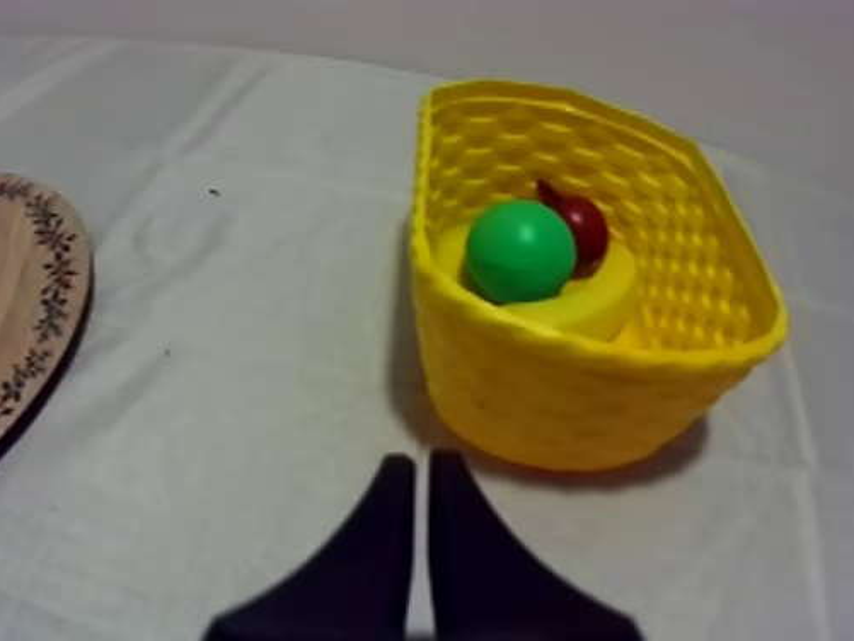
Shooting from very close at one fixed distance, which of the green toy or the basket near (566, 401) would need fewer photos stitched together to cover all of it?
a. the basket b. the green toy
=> b
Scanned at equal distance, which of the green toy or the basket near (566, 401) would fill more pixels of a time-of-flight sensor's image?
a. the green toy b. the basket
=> b
